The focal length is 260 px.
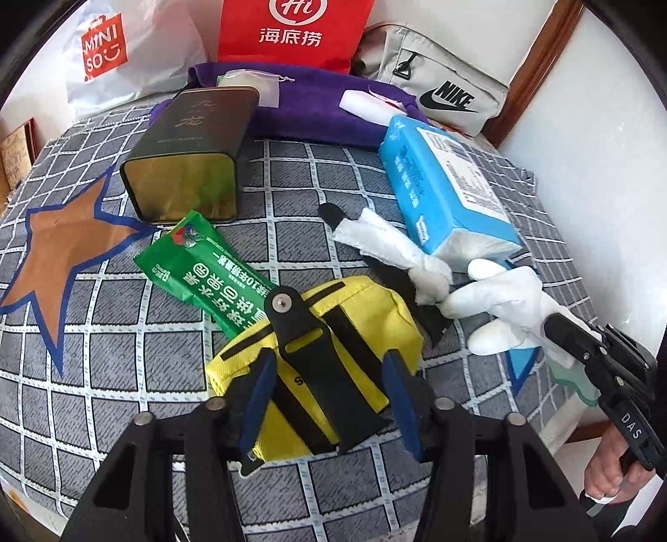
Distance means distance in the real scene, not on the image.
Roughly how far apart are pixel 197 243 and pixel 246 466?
13.4cm

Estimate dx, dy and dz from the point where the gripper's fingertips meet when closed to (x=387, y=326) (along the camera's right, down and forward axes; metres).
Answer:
(0.030, -0.016, 0.001)

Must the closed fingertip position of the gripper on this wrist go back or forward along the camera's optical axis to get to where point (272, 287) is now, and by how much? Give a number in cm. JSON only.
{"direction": "forward", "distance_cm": 2.2}

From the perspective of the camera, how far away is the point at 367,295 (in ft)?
0.444

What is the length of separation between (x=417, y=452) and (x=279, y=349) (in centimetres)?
7.8

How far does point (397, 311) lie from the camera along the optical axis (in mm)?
136

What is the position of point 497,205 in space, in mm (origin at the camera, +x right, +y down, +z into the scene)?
(146, -74, 180)

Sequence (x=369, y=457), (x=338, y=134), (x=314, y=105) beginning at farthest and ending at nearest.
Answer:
(x=314, y=105) → (x=338, y=134) → (x=369, y=457)

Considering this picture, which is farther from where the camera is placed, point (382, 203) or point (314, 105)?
point (314, 105)

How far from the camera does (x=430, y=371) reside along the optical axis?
0.156 meters

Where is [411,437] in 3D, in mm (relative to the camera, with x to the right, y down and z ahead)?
(26, 48, 70)

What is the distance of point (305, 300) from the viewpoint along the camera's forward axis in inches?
5.31

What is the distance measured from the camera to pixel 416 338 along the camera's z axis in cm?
13.3

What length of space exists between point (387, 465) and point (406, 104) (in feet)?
1.484

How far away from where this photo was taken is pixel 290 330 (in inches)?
4.76

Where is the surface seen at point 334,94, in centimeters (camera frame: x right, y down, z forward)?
(0.8, -30.3, 31.3)

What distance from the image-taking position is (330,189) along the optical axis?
0.697 feet

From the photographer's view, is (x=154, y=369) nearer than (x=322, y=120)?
Yes

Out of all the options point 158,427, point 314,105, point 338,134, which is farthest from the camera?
point 314,105

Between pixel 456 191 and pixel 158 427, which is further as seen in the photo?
pixel 456 191

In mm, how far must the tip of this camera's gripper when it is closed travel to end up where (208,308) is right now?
71

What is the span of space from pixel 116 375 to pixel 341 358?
13.0 cm

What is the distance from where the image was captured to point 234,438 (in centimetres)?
6.3

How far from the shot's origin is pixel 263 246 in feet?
0.547

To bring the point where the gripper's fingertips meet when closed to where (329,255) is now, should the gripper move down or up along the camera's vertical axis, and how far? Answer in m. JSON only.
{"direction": "up", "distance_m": 0.059}

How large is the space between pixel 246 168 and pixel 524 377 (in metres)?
0.307

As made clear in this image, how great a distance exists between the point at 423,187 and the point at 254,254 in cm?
13.6
